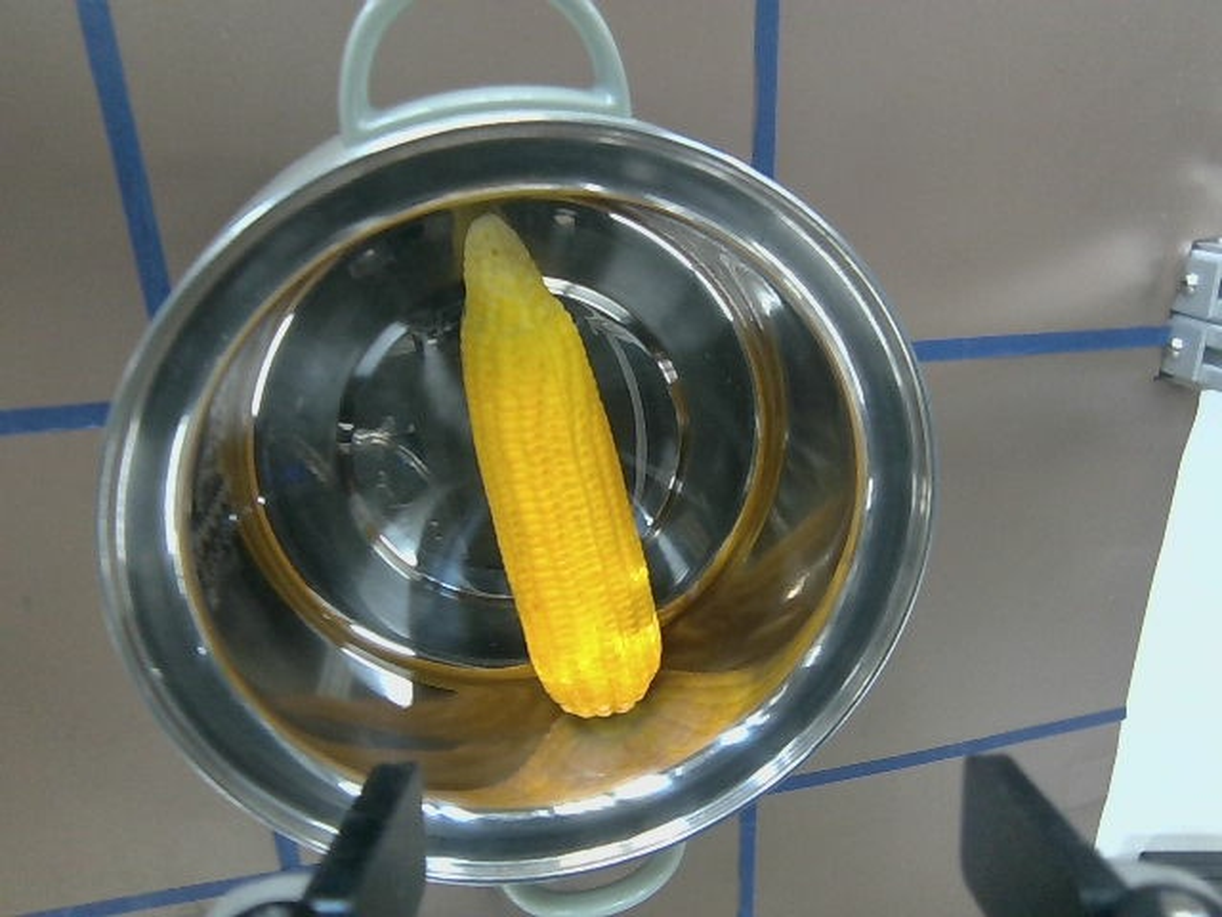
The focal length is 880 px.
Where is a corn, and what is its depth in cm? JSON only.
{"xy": [545, 447], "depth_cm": 28.5}
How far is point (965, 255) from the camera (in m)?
0.392
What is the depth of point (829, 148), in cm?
36.3
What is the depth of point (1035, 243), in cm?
39.7
